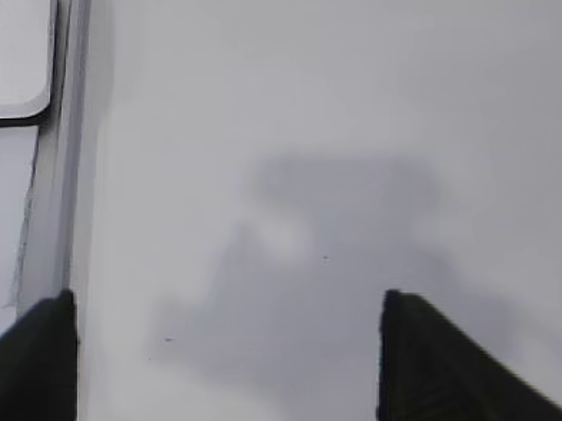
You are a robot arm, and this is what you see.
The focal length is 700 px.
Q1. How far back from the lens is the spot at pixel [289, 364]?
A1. 12.7 in

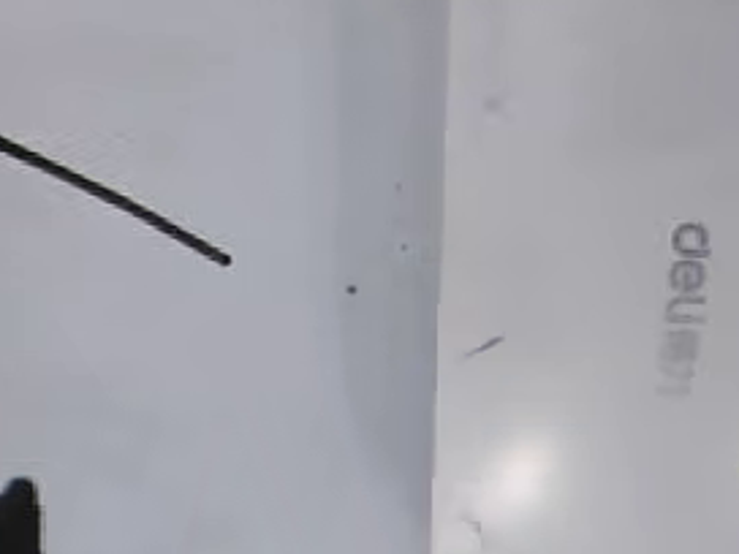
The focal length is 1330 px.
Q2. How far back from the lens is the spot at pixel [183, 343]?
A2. 8.3 in

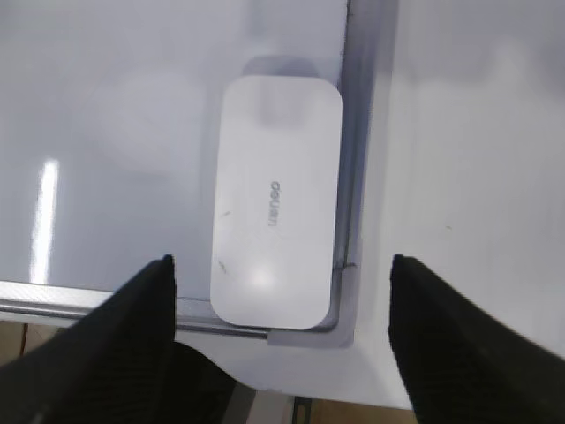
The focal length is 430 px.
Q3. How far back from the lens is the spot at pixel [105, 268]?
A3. 10.1 in

